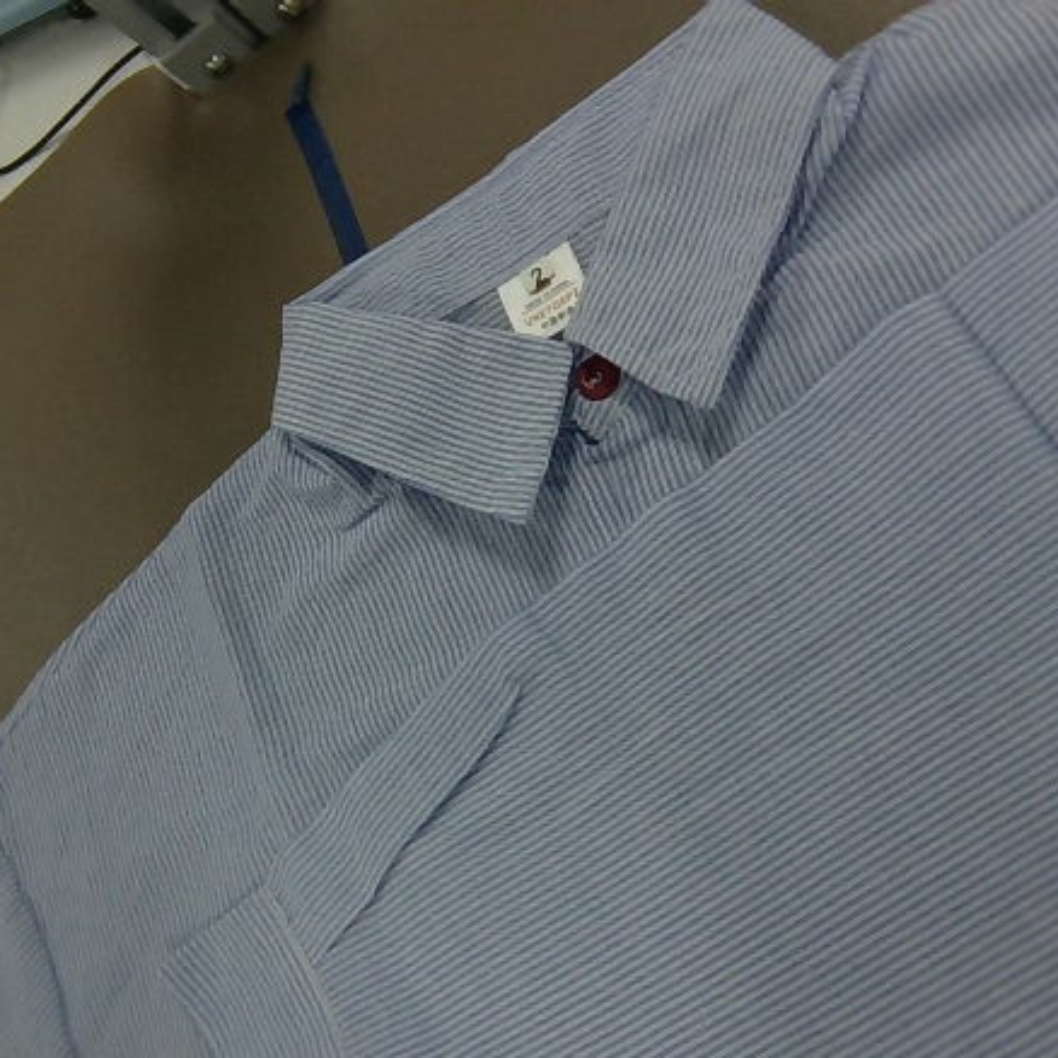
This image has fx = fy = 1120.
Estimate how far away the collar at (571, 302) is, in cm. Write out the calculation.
True span: about 15.4 cm
Endpoints: (357, 457), (810, 131)
Span in the image = sqrt((810 - 357)^2 + (457 - 131)^2) = 558 px
Depth = focal length * true span / span in the image = 1120 * 15.4 / 558 = 30.9 cm
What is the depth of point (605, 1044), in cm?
28.8
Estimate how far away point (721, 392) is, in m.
0.288
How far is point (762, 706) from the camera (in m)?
0.283
